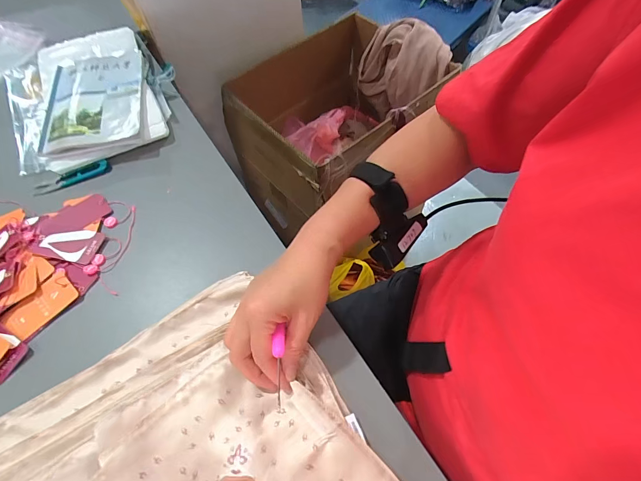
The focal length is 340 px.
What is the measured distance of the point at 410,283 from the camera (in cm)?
49.2

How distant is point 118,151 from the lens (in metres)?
0.489

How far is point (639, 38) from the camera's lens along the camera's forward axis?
6.65 inches

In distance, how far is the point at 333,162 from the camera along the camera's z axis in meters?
0.660

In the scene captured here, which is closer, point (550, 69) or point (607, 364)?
point (607, 364)

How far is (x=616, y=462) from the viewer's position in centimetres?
16.1

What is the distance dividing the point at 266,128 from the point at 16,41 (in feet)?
1.653

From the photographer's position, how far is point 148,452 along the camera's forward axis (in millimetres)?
285

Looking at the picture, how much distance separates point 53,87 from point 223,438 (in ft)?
1.906

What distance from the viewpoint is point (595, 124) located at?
19.4cm

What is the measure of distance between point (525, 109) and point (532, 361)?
0.193 meters

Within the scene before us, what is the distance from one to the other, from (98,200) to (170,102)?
206 millimetres

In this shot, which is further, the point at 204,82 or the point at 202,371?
the point at 204,82

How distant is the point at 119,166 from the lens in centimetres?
49.8

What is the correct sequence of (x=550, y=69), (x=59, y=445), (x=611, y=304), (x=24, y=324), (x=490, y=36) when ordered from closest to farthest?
(x=611, y=304)
(x=550, y=69)
(x=59, y=445)
(x=24, y=324)
(x=490, y=36)

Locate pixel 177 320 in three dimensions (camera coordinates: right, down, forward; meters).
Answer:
(-0.159, 0.088, 0.372)

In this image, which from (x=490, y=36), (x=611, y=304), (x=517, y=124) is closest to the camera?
(x=611, y=304)

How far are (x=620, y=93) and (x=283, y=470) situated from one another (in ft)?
1.144

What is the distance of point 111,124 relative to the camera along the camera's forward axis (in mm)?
491

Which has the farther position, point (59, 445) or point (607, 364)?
point (59, 445)

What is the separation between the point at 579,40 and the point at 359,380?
331 millimetres

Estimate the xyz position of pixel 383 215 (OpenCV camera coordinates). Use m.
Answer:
(0.064, -0.025, 0.344)

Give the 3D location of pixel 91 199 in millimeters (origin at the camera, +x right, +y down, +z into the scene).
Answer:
(-315, -56, 462)
